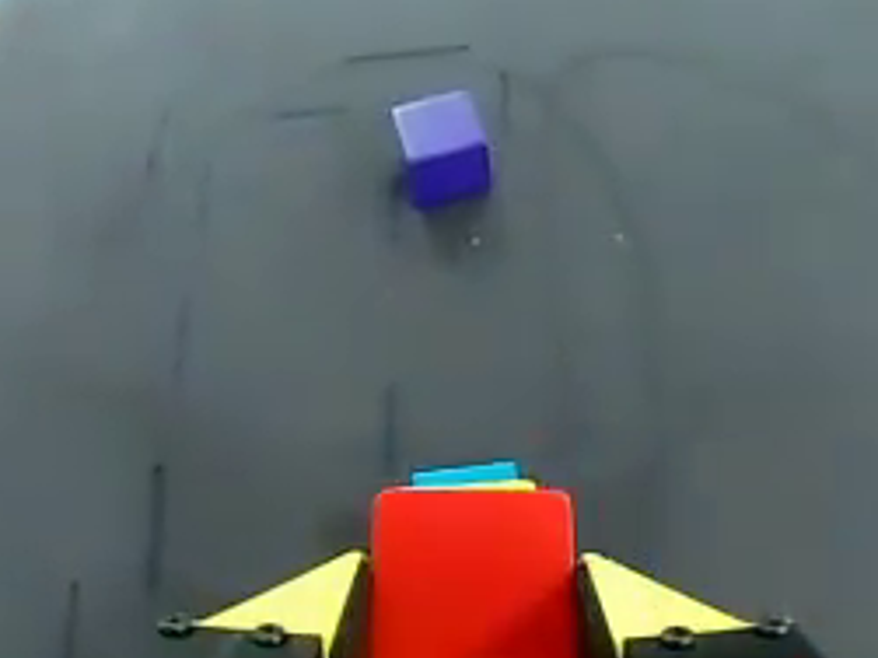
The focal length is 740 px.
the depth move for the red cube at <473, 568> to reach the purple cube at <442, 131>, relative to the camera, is farther
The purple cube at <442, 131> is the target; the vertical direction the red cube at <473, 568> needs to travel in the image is up.
